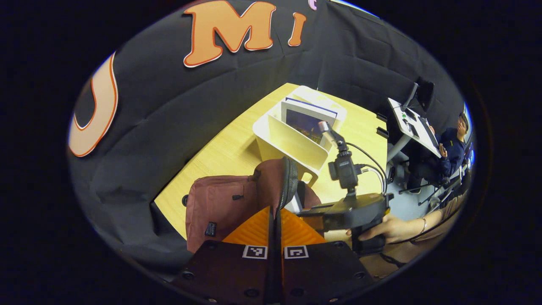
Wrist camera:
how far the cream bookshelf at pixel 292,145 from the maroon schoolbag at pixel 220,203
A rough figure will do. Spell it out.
Thirty-two centimetres
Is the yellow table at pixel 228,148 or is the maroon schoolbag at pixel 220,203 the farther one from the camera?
The yellow table
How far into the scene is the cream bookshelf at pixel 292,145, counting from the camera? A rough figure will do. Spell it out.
Forty-eight centimetres
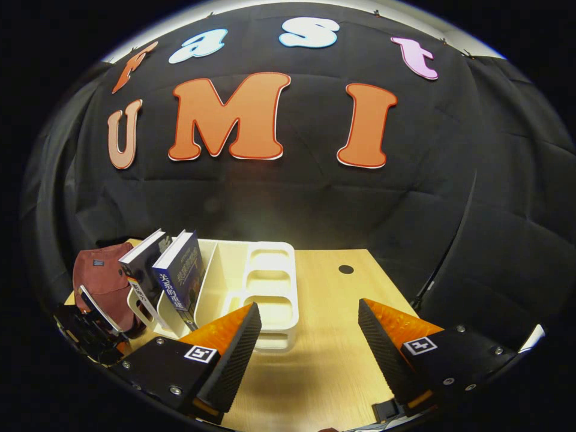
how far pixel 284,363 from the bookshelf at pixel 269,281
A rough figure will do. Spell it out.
Twenty-one centimetres
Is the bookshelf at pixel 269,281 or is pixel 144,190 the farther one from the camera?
Pixel 144,190
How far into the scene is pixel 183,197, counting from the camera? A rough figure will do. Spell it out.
Fifty-eight centimetres
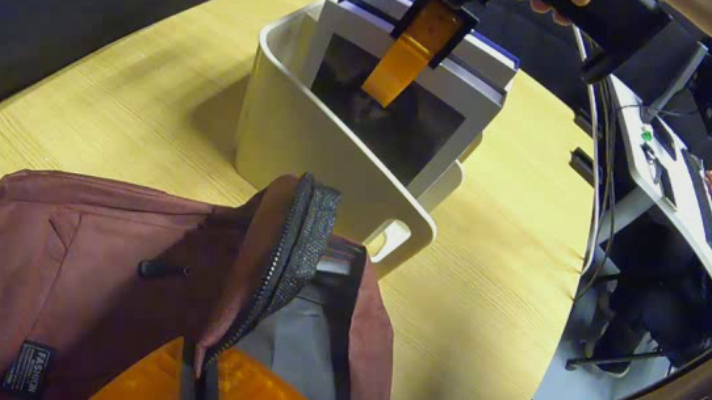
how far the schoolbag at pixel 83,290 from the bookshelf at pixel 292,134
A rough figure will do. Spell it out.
Twenty-four centimetres
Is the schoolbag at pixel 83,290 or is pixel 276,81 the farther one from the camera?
Pixel 276,81
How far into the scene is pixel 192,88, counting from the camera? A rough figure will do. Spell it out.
Fifty-one centimetres
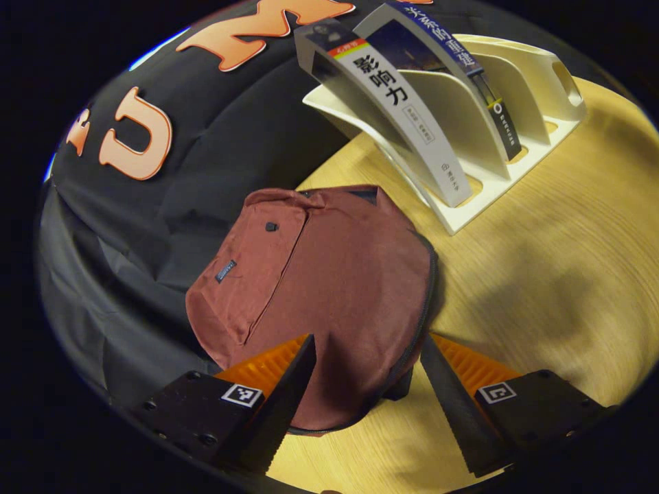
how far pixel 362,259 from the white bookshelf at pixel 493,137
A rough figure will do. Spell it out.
Eighteen centimetres
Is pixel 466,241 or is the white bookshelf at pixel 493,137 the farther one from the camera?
Pixel 466,241
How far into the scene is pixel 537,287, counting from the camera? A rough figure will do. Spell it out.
Twelve centimetres
